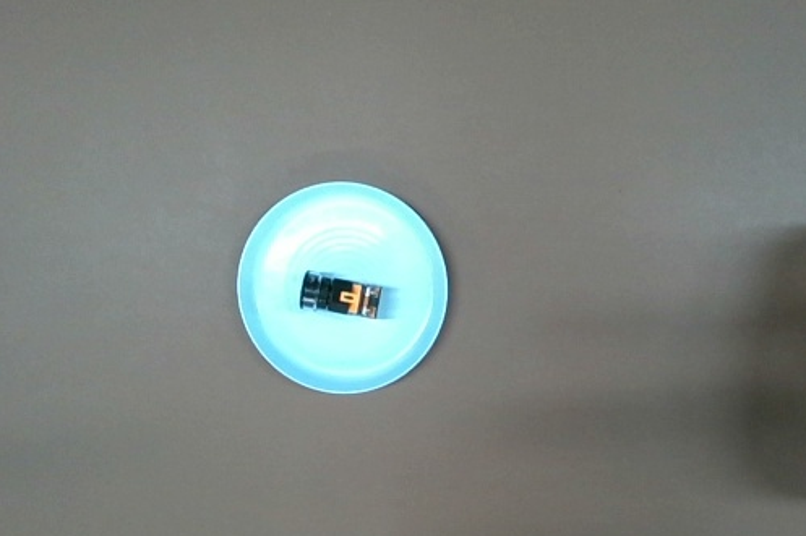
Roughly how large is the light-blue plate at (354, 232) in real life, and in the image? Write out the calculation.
Actual span ≈ 18.5 cm
Opposite edges: (342, 183), (342, 392)
Span in pixels = 392 - 183 = 209 px
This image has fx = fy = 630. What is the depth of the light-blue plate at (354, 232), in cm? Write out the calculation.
Depth = focal length * actual span / span in pixels = 630 * 18.5 / 209 = 55.8 cm
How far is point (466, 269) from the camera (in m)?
0.56
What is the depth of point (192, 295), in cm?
57.2
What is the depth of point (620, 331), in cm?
57.0
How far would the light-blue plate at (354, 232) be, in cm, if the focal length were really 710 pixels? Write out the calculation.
Depth = focal length * actual span / span in pixels = 710 * 18.5 / 209 = 62.8 cm
